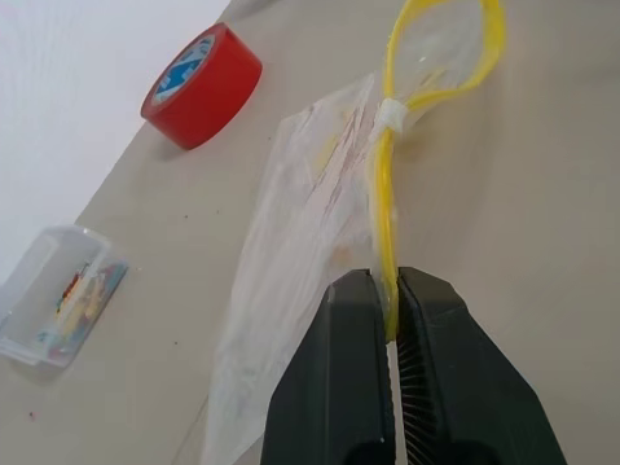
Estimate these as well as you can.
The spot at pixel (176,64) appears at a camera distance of 18.9 inches.
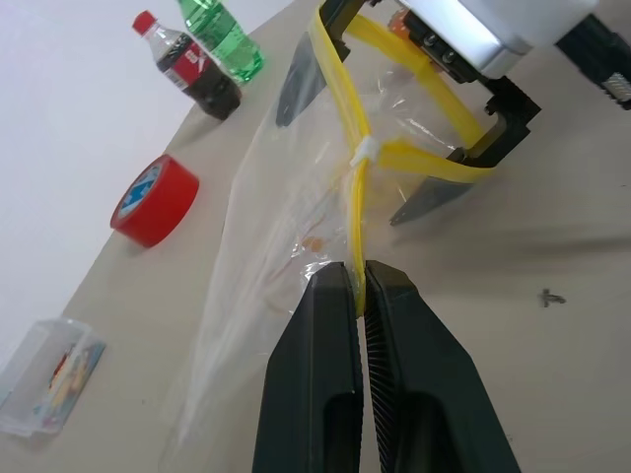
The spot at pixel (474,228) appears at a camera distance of 6.9 inches.
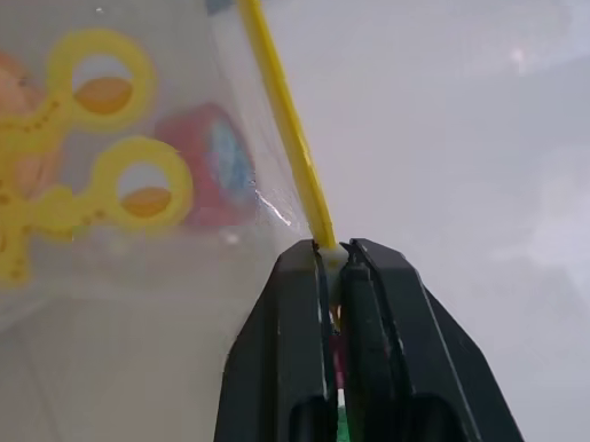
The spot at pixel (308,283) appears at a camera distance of 3.0 inches.
